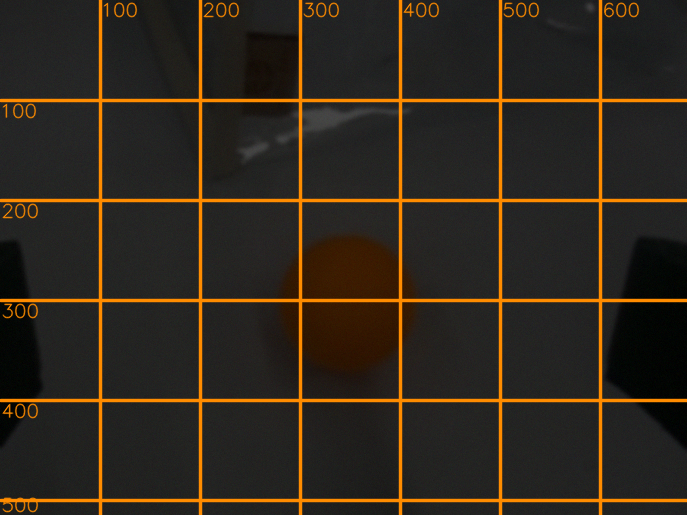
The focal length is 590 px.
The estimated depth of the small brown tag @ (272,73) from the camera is 0.19 m.
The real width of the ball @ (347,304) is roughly 0.04 m.
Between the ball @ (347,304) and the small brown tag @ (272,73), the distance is 0.08 m.
